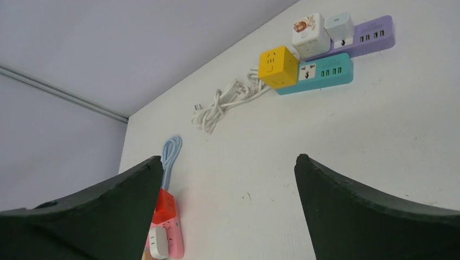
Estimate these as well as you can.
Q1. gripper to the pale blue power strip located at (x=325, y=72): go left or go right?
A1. Right for the pale blue power strip located at (x=325, y=72).

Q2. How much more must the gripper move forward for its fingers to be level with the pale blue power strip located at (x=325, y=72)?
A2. Roughly 0.283 metres.

